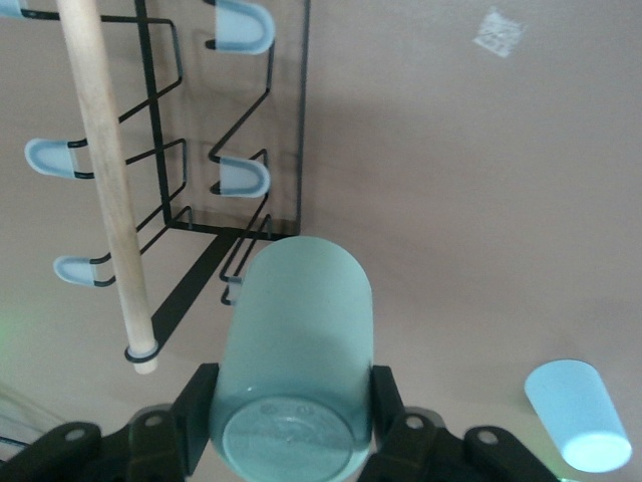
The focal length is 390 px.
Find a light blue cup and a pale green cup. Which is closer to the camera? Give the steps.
Light blue cup: pixel (579, 415), depth ≈ 36.6 cm
Pale green cup: pixel (297, 321), depth ≈ 14.2 cm
Compare the depths: 14.2 < 36.6
Closer: pale green cup
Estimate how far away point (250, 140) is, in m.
0.338
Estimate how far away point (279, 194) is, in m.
0.359
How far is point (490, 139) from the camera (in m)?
0.314
